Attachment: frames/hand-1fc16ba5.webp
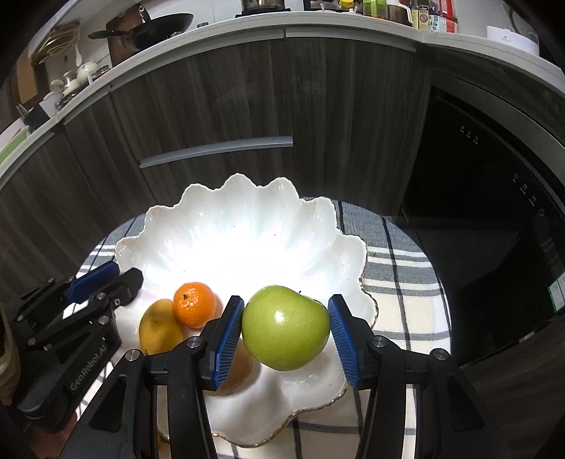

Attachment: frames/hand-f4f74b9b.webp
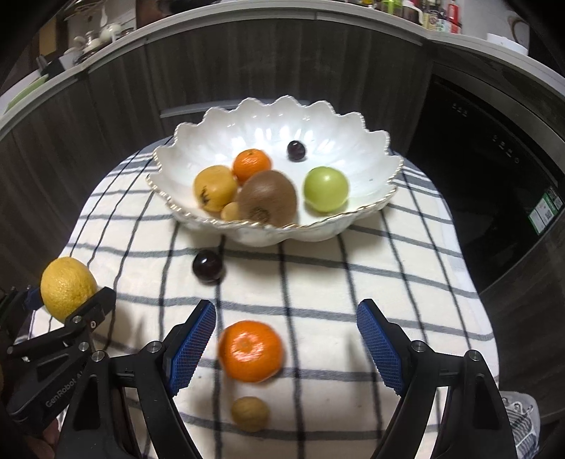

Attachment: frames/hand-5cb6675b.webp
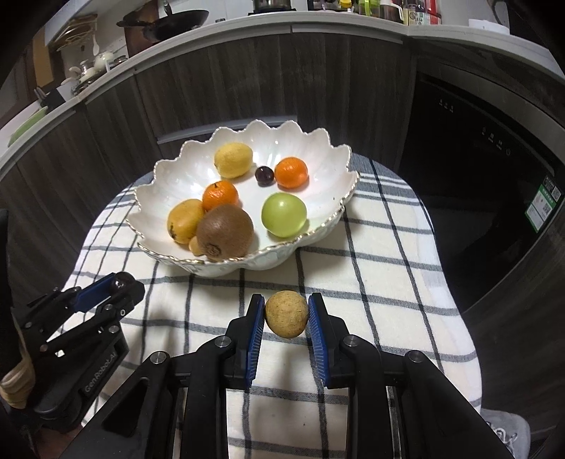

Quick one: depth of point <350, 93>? 580 mm.
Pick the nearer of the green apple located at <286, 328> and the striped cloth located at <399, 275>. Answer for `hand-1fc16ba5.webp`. The green apple.
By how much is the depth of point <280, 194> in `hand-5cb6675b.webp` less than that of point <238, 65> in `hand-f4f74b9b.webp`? 306 mm.
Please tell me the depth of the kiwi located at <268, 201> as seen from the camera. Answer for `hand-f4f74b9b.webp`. 178 mm.
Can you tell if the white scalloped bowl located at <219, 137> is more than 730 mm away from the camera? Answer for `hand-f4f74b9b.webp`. No.
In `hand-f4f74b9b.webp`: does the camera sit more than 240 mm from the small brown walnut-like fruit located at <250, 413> No.
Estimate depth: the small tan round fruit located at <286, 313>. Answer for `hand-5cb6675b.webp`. 105 mm.
